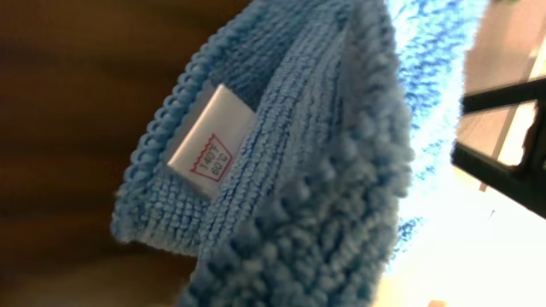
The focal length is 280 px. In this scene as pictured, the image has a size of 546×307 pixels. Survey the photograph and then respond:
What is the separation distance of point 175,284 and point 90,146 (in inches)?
1.86

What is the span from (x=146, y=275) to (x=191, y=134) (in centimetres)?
4.0

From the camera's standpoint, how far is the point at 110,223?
0.06 m

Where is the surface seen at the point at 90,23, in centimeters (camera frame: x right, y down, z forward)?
(-3.2, -2.3, 4.8)

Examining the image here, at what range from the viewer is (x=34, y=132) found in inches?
1.84

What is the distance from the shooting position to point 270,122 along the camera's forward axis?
0.212 feet

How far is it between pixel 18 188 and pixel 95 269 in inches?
0.98

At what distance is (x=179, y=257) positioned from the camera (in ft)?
0.25

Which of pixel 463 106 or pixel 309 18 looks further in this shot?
pixel 463 106

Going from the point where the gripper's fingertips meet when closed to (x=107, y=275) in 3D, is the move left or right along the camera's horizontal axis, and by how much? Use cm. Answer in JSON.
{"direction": "left", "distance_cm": 3.8}

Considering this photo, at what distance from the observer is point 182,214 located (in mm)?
64

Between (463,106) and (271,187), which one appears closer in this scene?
(271,187)

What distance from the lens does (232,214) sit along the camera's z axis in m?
0.06

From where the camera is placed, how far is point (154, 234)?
0.06m

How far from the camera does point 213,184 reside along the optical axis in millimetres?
66

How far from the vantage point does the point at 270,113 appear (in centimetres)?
6.5

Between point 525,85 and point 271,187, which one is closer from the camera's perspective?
point 271,187

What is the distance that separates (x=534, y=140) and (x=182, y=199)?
0.15 meters

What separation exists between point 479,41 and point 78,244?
0.34 m

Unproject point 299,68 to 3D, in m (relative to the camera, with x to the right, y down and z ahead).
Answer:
(0.006, -0.021, 0.067)

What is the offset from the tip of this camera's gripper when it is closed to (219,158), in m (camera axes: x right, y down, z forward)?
(-0.012, -0.033, -0.029)

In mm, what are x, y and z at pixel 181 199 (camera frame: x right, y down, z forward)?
(-22, 11, 64)

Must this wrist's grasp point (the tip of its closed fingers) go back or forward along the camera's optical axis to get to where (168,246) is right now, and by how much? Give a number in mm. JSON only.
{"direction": "back", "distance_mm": 31}

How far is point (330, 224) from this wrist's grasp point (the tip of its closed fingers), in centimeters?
4.9

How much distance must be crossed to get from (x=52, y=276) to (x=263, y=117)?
5.5cm
